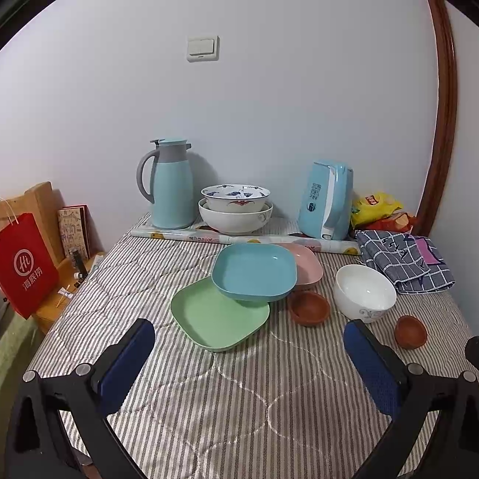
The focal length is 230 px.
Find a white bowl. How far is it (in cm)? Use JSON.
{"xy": [364, 293], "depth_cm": 39.7}
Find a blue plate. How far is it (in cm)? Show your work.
Position in the image: (248, 272)
Edges: (212, 269), (296, 275)
Apparent size = √((296 − 212)² + (275 − 269)²) = 84 px
Real size ≈ 14.5 cm
Distance from the camera = focal length × real size / apparent size = 230 × 14.5 / 84 = 39.7 cm
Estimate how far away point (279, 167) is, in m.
0.631
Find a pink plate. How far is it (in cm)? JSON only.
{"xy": [309, 270], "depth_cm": 47.7}
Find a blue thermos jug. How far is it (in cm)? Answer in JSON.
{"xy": [170, 196], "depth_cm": 55.0}
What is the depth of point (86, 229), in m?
0.731
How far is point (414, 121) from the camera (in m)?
0.504
